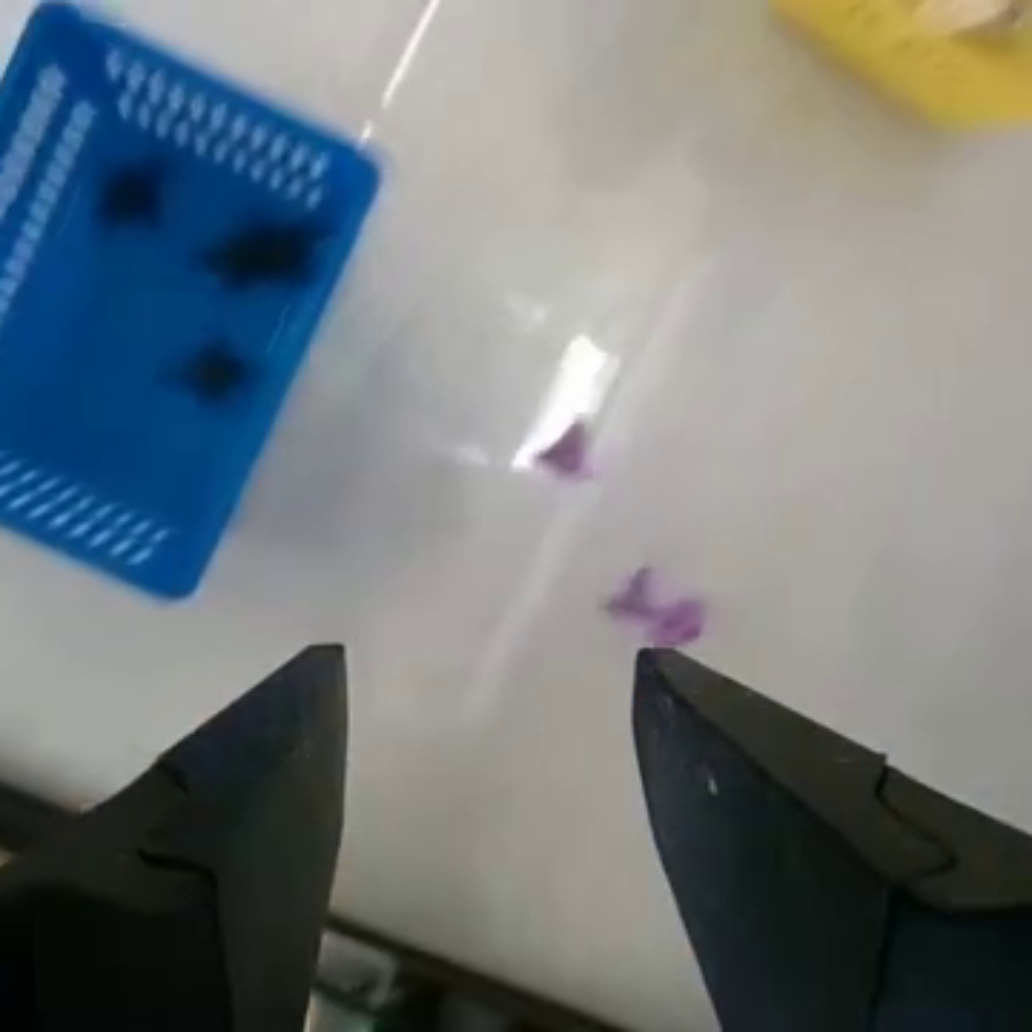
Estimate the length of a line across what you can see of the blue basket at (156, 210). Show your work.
Physical span ~ 15.1 cm
Edges: (14, 528), (214, 81)
Span in pixels = sqrt((214 - 14)**2 + (528 - 81)**2) = 490 px
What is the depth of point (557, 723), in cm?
36.4
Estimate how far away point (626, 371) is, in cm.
35.2
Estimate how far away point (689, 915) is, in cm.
9.0
